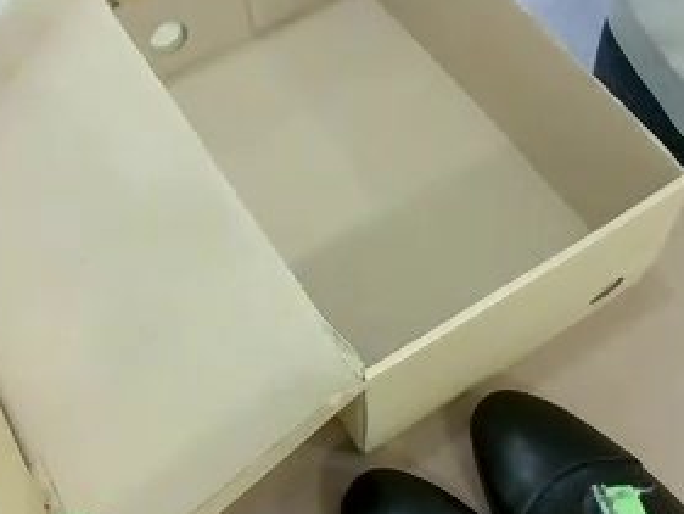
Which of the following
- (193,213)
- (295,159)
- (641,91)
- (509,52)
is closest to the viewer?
(193,213)

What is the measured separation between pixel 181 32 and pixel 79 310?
236mm

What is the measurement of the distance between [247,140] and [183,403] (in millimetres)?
241

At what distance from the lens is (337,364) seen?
1.302 ft

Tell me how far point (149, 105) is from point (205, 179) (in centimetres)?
6.4

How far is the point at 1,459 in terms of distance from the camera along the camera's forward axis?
481 mm

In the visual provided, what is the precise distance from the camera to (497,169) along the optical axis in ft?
1.943

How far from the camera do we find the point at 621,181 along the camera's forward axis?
505 mm

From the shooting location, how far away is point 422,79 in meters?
0.634

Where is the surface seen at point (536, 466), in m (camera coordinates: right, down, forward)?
(0.104, 0.110, 0.449)

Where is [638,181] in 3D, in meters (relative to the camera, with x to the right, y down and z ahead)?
(0.172, -0.044, 0.491)

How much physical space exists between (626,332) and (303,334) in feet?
0.764

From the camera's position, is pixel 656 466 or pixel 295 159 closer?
pixel 656 466

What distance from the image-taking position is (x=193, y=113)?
627 mm

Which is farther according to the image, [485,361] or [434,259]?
[434,259]

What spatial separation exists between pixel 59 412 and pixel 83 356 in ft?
0.131

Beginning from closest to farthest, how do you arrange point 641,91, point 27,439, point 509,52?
point 27,439
point 509,52
point 641,91

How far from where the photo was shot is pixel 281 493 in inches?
19.23

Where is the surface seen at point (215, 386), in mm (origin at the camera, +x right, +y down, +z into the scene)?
(-61, 63, 421)

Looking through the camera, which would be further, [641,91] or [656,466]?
[641,91]

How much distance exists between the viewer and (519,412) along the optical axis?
1.546ft

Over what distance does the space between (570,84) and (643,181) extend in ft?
0.237

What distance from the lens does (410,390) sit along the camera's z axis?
442 millimetres
